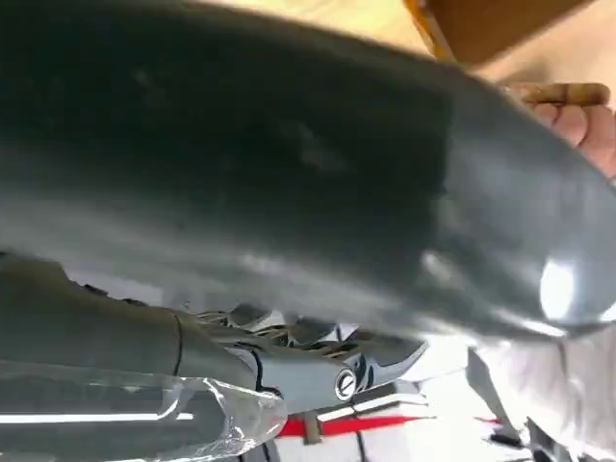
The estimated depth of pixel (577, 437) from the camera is 23.9 in.
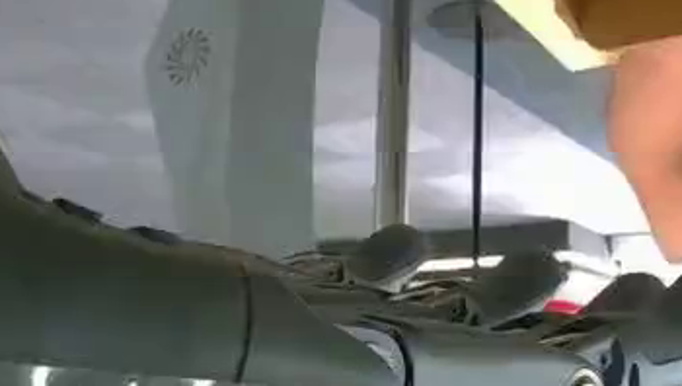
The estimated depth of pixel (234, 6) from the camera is 50.8 in.
